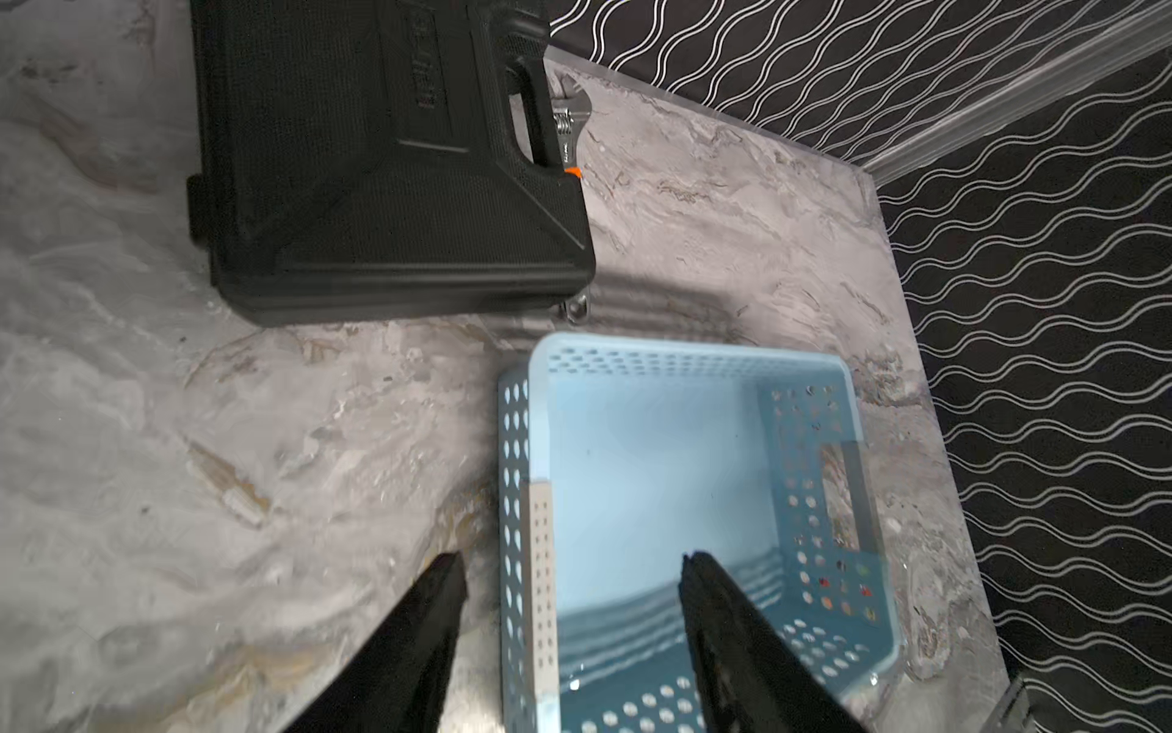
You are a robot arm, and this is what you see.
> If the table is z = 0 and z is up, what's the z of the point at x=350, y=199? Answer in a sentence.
It's 66 mm up.
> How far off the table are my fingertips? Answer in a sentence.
I'd estimate 167 mm.
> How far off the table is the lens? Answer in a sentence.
The camera is at 257 mm.
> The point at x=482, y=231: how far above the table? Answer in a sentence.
Its height is 66 mm.
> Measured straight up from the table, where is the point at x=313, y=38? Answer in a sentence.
It's 69 mm up.
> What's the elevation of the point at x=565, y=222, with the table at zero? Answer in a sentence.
It's 66 mm up.
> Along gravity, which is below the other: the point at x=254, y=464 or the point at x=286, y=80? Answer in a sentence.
It's the point at x=254, y=464.
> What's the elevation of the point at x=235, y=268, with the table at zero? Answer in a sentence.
Its height is 64 mm.
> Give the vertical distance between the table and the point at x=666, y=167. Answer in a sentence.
It's 0 mm up.
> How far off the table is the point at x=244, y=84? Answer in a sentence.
It's 68 mm up.
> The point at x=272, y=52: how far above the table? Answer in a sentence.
Its height is 68 mm.
